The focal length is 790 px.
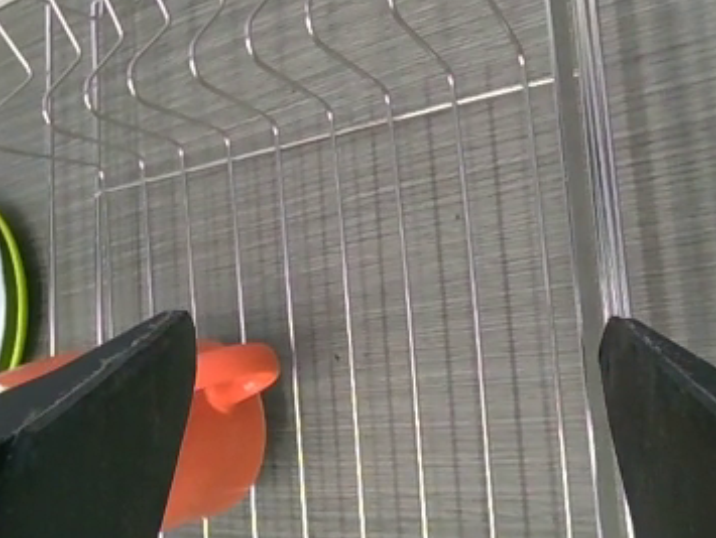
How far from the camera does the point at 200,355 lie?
30.3cm

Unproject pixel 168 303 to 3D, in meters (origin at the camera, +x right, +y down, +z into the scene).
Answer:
(-0.101, 0.018, 0.433)

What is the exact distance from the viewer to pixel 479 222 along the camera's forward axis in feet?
1.072

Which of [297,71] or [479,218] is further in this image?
[297,71]

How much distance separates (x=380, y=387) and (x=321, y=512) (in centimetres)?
6.7

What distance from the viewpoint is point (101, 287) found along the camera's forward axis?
465 mm

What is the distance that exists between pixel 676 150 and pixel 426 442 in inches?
6.19

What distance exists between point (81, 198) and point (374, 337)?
22.5 centimetres

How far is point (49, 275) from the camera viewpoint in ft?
1.623

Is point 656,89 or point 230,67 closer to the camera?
point 656,89

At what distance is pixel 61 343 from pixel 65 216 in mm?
77

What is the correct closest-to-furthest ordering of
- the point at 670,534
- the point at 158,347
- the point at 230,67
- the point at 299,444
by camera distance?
the point at 670,534, the point at 158,347, the point at 299,444, the point at 230,67

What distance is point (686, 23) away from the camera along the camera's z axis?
0.280m

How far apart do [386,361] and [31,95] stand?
31.5 centimetres

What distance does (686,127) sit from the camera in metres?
0.279

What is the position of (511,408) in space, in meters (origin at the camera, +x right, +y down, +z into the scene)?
(0.062, 0.056, 0.317)

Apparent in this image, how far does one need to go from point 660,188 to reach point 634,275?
0.034 m

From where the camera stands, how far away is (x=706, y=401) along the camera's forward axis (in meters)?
0.097

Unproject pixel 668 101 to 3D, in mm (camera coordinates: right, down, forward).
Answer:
(115, -62, 283)

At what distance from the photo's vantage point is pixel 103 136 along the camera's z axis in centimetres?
47.0

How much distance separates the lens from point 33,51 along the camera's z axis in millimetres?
516

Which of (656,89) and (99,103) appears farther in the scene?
(99,103)

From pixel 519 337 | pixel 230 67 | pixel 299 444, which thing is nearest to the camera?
pixel 519 337
